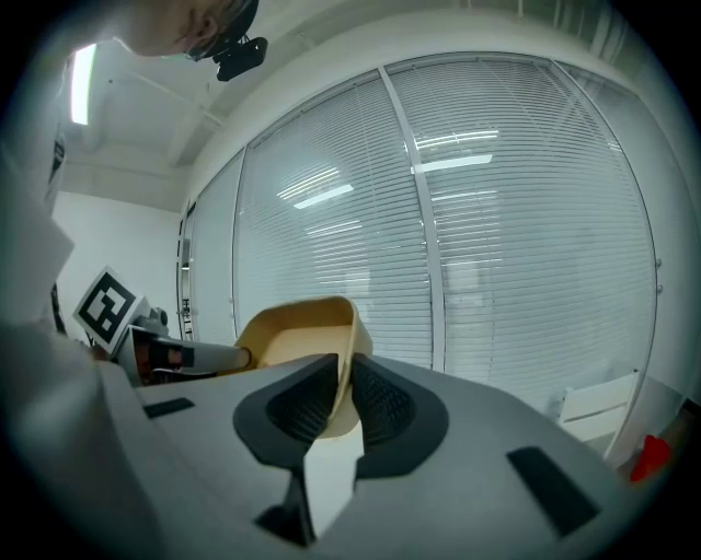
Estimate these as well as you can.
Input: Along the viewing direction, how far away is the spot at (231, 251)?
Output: 918 millimeters
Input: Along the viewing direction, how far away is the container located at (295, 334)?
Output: 184 millimeters
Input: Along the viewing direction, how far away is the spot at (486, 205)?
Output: 384 millimeters
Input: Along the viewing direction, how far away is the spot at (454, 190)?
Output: 425 millimeters
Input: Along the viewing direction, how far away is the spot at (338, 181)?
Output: 606 millimeters
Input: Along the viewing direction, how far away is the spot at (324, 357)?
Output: 99 millimeters
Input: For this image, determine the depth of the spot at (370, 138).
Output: 551 millimeters
